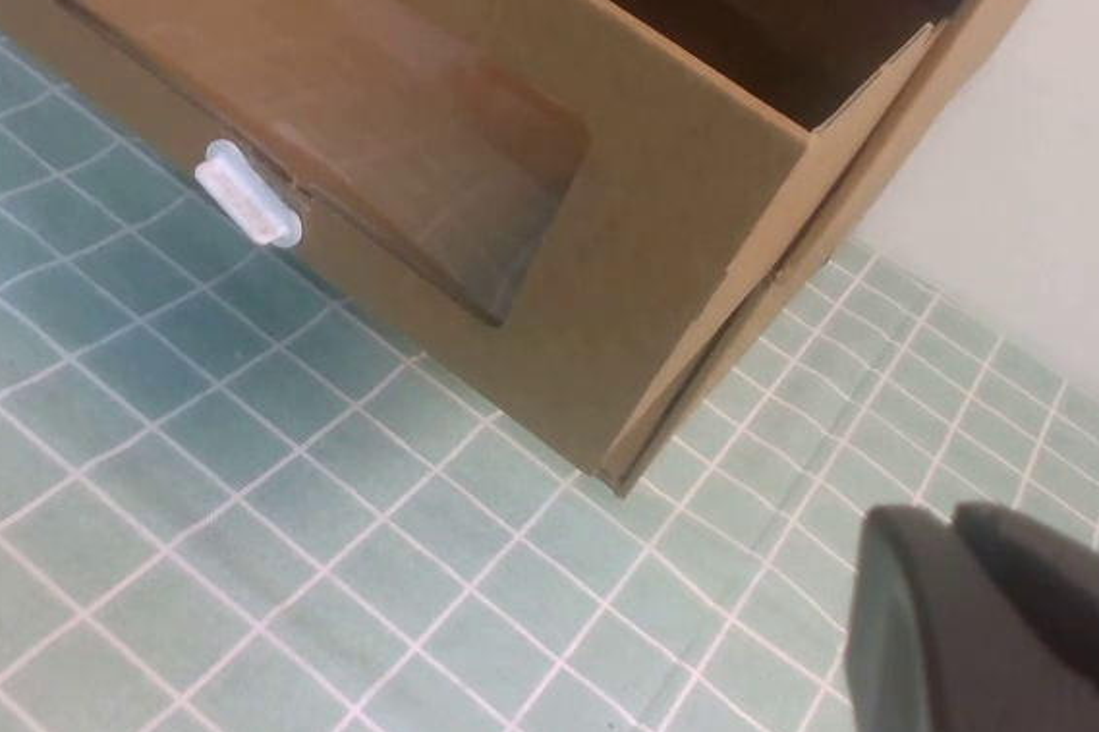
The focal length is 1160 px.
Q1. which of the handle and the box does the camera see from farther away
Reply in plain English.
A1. That's the handle.

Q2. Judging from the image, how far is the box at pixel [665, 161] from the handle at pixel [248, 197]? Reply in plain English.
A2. Straight line: 134 millimetres.

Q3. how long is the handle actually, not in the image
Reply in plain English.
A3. Somewhere around 38 millimetres.

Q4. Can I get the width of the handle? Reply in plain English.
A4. Maybe 15 millimetres.

